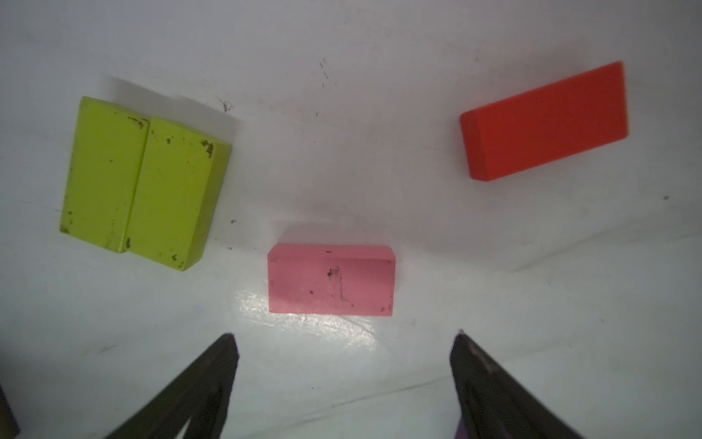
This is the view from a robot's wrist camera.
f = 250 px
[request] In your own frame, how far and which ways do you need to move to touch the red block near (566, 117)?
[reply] 0.095 meters right / 0.073 meters up / 0.044 meters forward
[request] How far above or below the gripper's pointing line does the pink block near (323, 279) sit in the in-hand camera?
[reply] 0.007 meters up
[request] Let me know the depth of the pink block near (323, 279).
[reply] 0.116 meters
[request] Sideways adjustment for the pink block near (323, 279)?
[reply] 0.008 meters left
